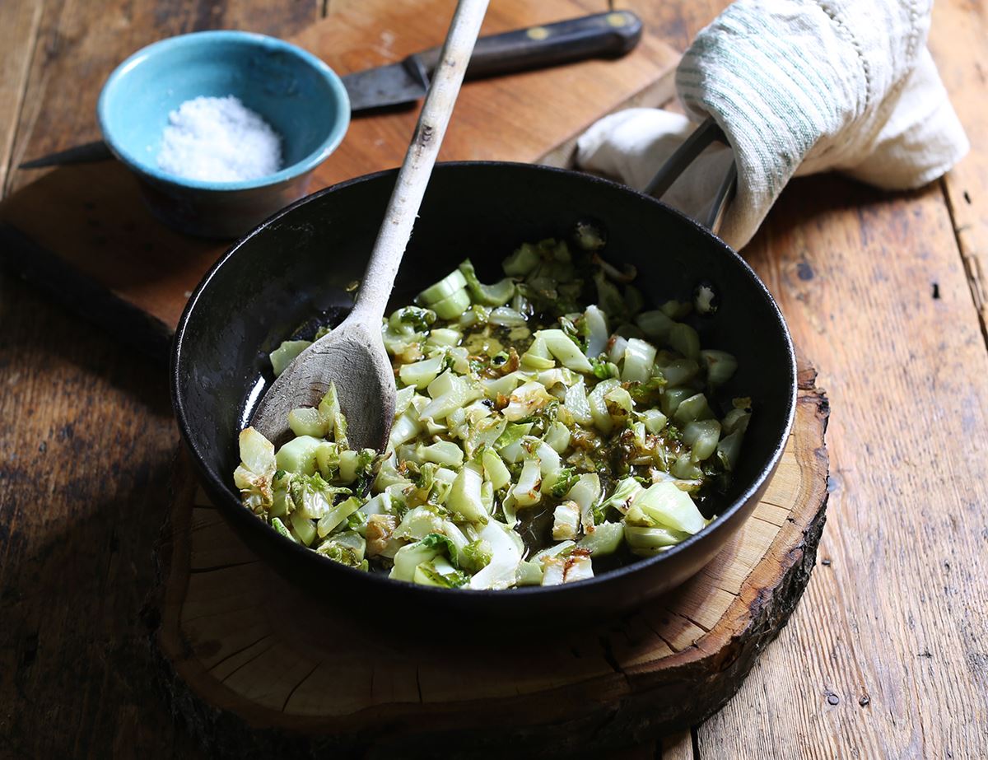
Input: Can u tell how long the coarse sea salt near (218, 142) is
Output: 6 cm
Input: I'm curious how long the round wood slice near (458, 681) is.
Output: 24 cm
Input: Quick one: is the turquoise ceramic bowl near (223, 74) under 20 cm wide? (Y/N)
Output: Y
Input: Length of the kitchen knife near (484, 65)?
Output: 33 cm
